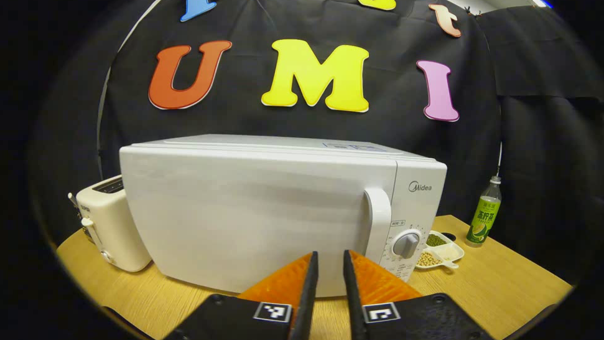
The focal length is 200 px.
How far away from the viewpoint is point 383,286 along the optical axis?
8.4cm

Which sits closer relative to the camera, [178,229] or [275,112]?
[178,229]

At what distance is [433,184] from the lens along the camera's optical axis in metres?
0.176

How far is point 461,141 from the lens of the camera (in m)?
0.565

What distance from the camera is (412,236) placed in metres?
0.187

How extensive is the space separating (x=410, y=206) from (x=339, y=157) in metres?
0.095

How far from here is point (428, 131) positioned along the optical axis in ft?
1.845

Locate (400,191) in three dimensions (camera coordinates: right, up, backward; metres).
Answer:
(0.095, -0.024, -0.175)

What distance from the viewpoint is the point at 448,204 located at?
598 mm

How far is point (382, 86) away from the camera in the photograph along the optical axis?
1.793 ft

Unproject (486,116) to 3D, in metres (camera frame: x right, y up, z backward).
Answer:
(0.764, 0.264, -0.538)

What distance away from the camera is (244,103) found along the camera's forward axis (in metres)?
0.538

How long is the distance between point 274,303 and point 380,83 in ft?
2.182

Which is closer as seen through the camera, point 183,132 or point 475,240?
point 475,240

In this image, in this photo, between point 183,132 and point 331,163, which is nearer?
point 331,163

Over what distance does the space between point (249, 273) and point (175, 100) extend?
0.600 meters

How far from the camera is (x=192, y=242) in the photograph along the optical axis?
0.608 ft

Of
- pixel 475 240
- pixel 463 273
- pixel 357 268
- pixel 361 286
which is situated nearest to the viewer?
pixel 361 286

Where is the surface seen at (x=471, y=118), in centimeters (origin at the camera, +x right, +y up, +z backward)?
(65.8, 23.5, -54.9)

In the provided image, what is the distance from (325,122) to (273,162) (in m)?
0.433

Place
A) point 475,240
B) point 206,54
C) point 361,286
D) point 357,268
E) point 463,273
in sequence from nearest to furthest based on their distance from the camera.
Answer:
point 361,286 < point 357,268 < point 463,273 < point 475,240 < point 206,54

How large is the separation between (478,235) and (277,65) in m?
0.767

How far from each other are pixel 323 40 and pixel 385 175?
1.956 feet
